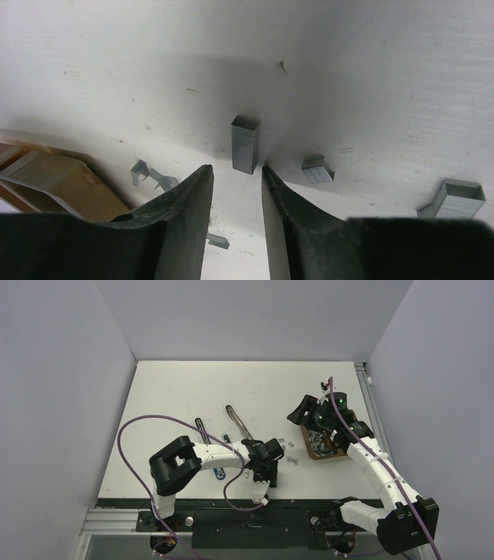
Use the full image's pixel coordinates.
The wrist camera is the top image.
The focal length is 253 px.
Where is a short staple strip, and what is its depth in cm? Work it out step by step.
Location: (244, 145)
Opposite edges: (231, 144), (258, 145)
Span in pixels = √((258 − 231)² + (145 − 144)²) = 27 px
Real span ≈ 1.5 cm
Depth = focal length × real span / span in pixels = 253 × 1.5 / 27 = 14.1 cm
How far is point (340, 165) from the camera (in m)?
0.12
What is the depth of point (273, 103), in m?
0.11
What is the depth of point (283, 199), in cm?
9.3
